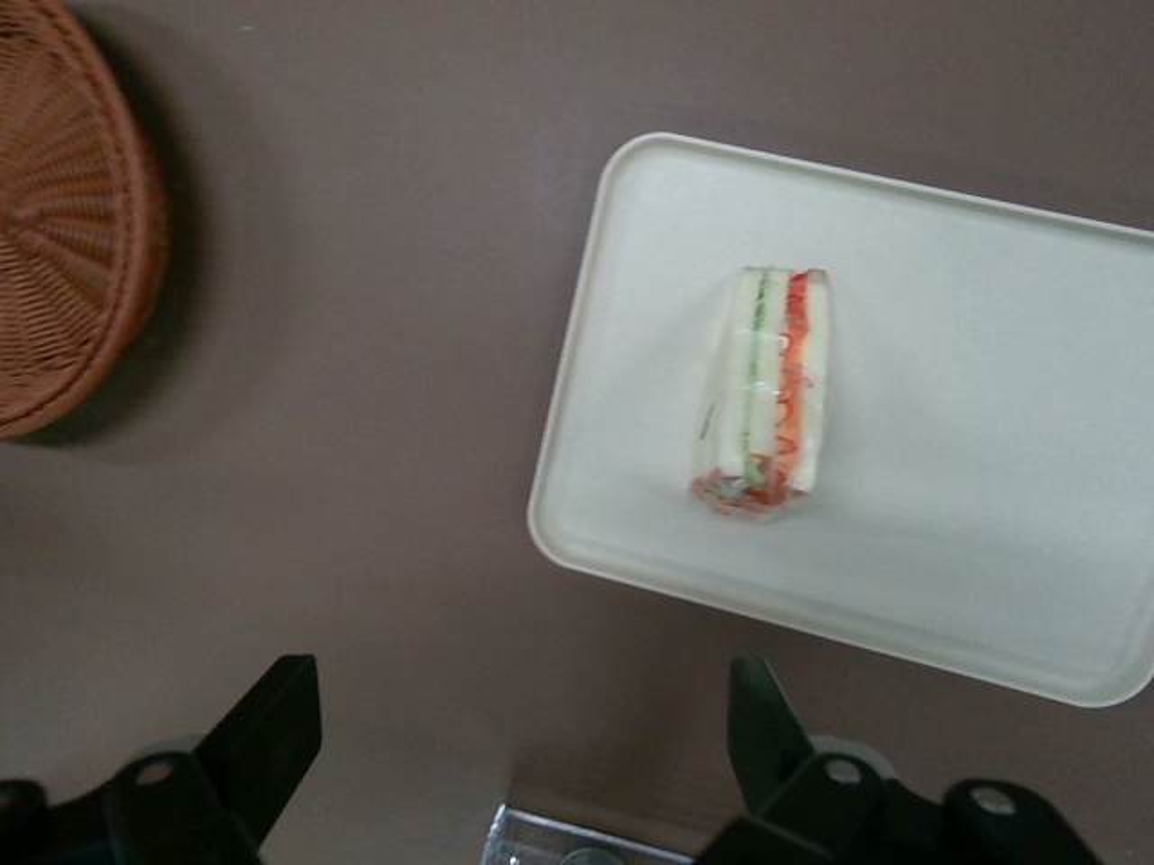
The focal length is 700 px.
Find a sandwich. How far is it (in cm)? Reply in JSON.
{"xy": [774, 390], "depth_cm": 34.2}
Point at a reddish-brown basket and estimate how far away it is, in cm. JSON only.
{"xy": [54, 236], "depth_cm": 45.5}
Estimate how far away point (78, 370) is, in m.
0.423
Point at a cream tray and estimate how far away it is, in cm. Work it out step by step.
Position in the image: (1010, 507)
Endpoints: (830, 637), (928, 188)
Span in pixels = sqrt((928 - 830)^2 + (637 - 188)^2) = 460 px
Actual span ≈ 26.8 cm
Distance from the camera = focal length * actual span / span in pixels = 700 * 26.8 / 460 = 40.8 cm
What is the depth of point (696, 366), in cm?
42.0
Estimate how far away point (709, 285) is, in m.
0.411
